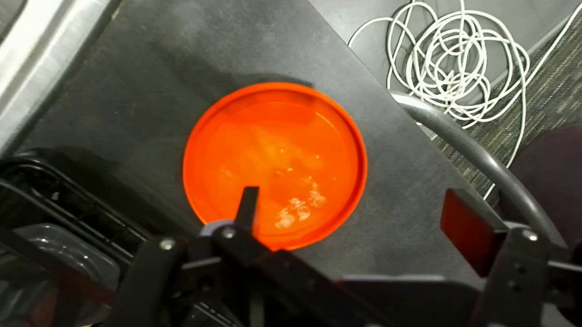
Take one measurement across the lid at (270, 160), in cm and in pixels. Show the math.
True size: about 15.6 cm
Endpoints: (192, 130), (361, 195)
Size in pixels = sqrt((361 - 192)^2 + (195 - 130)^2) = 181 px
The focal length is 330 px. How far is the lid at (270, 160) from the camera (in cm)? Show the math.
Depth = focal length * true size / size in pixels = 330 * 15.6 / 181 = 28.4 cm
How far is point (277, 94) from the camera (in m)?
0.261
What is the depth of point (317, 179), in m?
0.297
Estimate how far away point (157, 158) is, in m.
0.276
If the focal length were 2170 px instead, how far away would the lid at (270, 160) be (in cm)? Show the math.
Depth = focal length * true size / size in pixels = 2170 * 15.6 / 181 = 187.0 cm
